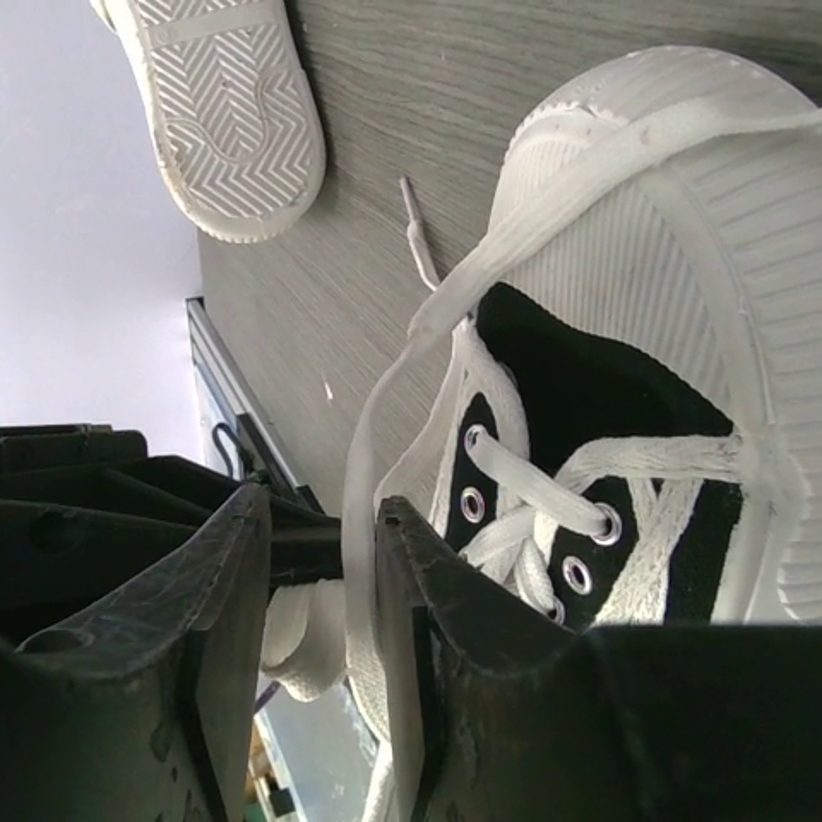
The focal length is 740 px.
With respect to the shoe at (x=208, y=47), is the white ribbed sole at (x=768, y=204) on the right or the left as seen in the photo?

right

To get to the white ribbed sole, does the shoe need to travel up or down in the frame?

down

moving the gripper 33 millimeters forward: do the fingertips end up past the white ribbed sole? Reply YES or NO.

YES

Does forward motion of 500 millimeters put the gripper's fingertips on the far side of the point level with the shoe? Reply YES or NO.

YES

